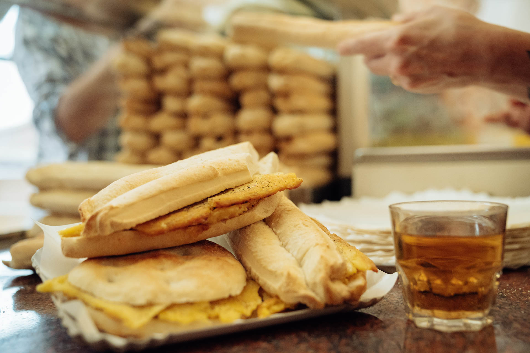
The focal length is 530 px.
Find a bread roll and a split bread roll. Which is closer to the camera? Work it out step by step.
Bread roll: pixel (166, 238), depth ~ 36.8 cm
Split bread roll: pixel (160, 289), depth ~ 33.0 cm
Comparison: 33.0 < 36.8
Answer: split bread roll
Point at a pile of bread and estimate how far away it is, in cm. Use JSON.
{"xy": [225, 102], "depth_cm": 129.0}
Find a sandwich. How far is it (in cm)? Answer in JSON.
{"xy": [178, 203], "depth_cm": 36.3}
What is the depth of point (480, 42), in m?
0.549
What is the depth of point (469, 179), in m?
0.984
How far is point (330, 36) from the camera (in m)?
0.757
